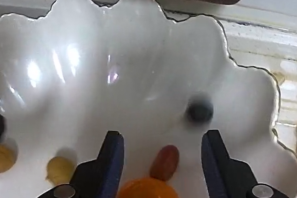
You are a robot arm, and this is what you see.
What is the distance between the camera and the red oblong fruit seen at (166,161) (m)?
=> 0.193
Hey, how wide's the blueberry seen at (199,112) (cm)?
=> 2.2
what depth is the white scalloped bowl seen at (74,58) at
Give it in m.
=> 0.241
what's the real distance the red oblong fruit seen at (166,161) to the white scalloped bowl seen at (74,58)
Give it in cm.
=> 11.9
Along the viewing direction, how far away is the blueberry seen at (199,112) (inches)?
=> 8.5
